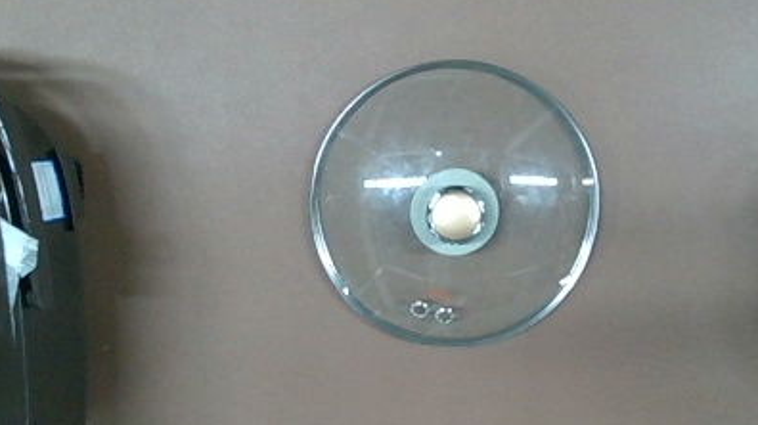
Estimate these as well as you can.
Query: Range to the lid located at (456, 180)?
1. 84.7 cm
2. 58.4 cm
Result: 2.
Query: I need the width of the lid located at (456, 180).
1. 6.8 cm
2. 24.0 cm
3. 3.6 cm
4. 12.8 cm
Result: 2.
